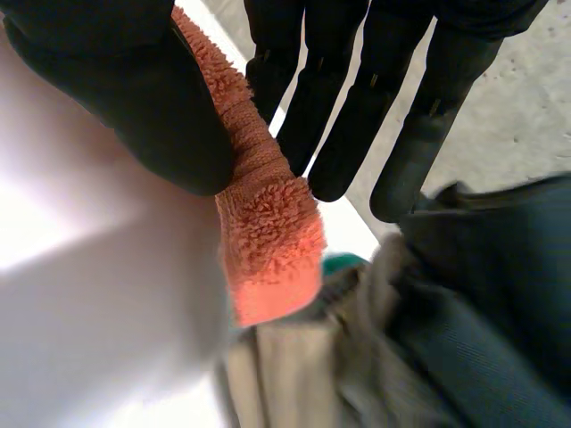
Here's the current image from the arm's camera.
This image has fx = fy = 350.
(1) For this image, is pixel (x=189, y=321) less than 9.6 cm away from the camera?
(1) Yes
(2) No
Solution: (2) No
